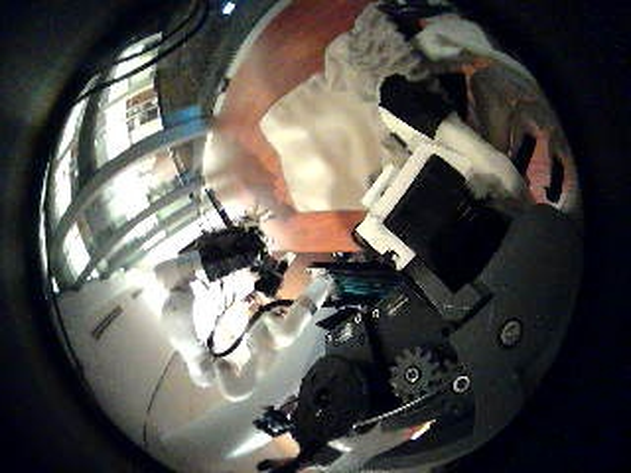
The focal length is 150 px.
What's the depth to the surface at (243,142)?
A. 41.0 centimetres
B. 84.0 centimetres

A.

Which is closer to the camera if you compare the surface at (277,225) and the surface at (237,259)?
A. the surface at (237,259)
B. the surface at (277,225)

A.

Length of the straight line joining the surface at (200,270) and the surface at (340,239)?
A. 50.3 centimetres
B. 35.0 centimetres
C. 104.0 centimetres
D. 72.3 centimetres

B.

how much further back is the surface at (257,215) compared to the surface at (200,270)
A. 14.2 centimetres
B. 8.5 centimetres
C. 23.6 centimetres

B.

Pick the nearer of the surface at (340,239) and the surface at (219,136).
A. the surface at (340,239)
B. the surface at (219,136)

A.

